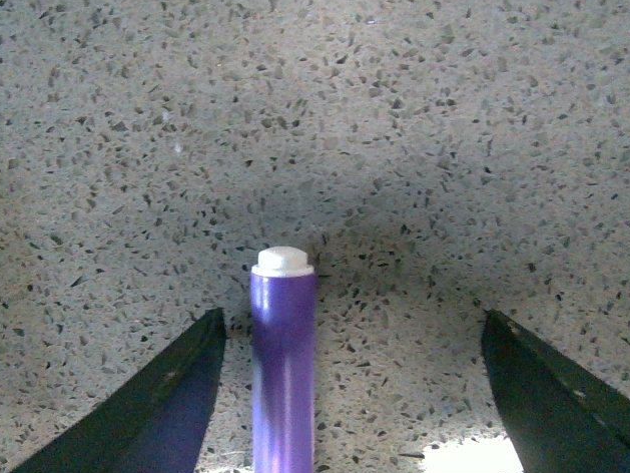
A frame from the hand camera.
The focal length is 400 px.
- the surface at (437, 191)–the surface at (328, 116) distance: 3.3 cm.
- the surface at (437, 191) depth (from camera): 9.8 cm.
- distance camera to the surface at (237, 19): 9.8 cm.
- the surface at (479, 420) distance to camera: 10.0 cm.
